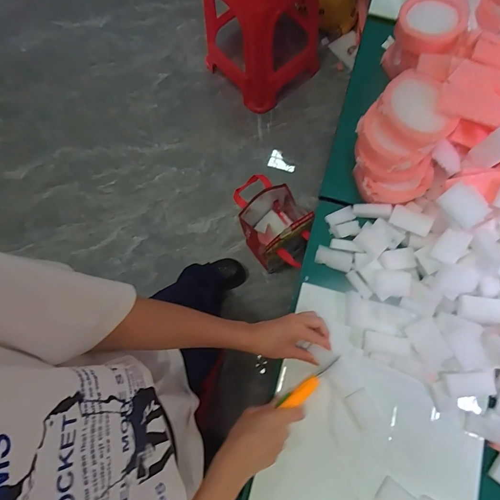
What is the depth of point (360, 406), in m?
0.49
